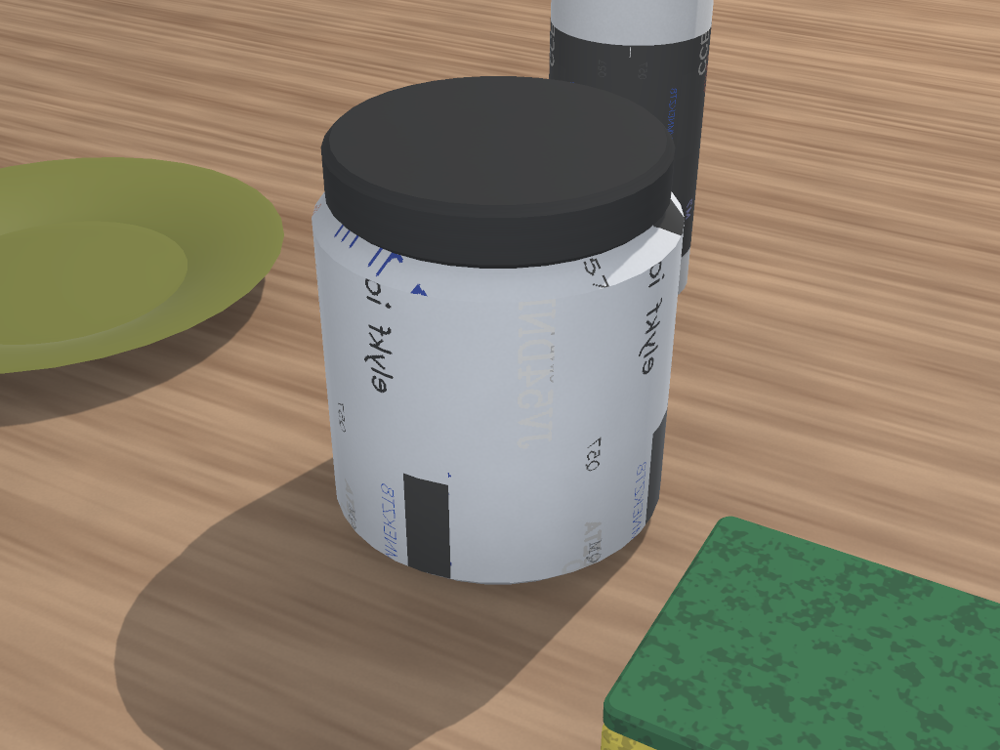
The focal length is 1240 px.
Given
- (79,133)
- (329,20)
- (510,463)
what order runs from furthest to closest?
(329,20) → (79,133) → (510,463)

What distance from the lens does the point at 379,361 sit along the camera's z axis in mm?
282

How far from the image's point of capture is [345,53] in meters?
0.662

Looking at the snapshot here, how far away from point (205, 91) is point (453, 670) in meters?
0.408

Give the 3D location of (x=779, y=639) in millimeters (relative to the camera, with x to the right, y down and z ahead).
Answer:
(55, 52, 245)

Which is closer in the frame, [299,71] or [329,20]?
[299,71]

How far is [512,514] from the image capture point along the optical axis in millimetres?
295

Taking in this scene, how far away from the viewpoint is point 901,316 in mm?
428

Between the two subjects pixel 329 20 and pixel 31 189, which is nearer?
pixel 31 189

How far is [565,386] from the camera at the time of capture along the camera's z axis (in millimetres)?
278

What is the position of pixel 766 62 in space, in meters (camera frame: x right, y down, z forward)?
(0.140, -0.164, 0.651)

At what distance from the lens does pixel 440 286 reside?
26.5 cm

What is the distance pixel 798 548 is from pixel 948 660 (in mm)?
40

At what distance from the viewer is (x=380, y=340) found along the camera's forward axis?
0.913 feet

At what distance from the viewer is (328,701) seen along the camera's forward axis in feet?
0.925

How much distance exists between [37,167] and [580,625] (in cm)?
31.7

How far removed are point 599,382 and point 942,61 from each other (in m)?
0.458

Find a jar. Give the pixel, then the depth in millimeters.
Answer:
(498, 322), 266 millimeters
